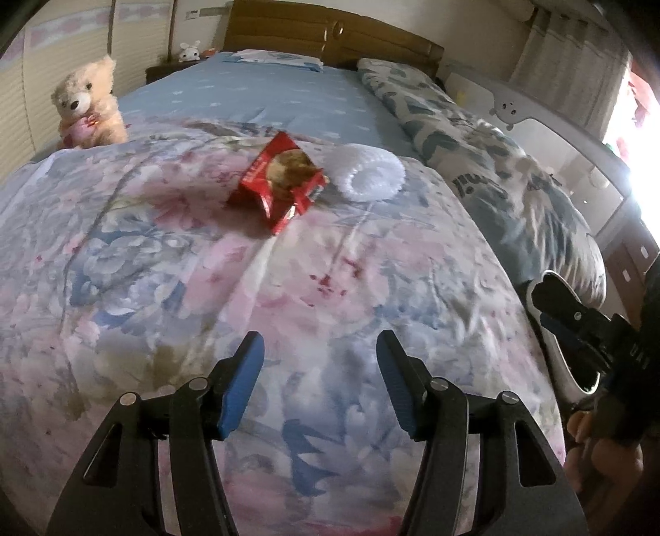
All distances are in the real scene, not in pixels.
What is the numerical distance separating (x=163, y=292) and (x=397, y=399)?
15.8 cm

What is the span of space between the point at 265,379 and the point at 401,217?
0.696 feet

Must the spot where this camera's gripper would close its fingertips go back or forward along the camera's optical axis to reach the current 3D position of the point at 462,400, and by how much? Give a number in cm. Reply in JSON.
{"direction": "back", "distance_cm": 6.7}

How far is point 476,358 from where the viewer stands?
171mm

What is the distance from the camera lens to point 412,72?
137.0 centimetres

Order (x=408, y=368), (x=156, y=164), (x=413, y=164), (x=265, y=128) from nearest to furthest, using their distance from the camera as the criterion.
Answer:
(x=408, y=368), (x=156, y=164), (x=413, y=164), (x=265, y=128)

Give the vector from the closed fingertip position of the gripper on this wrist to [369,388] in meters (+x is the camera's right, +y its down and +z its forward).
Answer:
(0.032, 0.038, 0.014)

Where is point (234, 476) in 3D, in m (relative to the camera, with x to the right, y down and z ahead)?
(-0.044, 0.109, 0.097)

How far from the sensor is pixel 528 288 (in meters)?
0.261

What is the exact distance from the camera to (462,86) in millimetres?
1253

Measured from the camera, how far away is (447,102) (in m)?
1.052

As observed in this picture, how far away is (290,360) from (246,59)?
1.823 metres

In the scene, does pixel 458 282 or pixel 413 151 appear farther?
pixel 413 151

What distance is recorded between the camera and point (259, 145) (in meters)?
0.303

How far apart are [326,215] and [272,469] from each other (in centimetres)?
21.0

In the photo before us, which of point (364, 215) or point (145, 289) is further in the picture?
point (364, 215)

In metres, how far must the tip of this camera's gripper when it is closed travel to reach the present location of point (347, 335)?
0.041

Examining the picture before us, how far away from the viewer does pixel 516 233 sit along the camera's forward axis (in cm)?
32.0

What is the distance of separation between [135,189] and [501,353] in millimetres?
399

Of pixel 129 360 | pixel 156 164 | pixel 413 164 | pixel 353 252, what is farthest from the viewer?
pixel 413 164

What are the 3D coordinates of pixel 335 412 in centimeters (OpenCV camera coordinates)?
(1.0, 8.2, 13.2)

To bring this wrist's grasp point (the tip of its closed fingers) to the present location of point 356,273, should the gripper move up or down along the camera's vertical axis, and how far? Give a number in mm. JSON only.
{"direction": "up", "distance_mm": 32}

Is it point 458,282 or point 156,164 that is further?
point 156,164

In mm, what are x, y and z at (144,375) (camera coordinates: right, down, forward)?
(-104, 63, 118)

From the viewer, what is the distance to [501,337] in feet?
0.623

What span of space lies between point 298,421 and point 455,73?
2281 mm

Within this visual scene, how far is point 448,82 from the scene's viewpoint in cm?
141.5
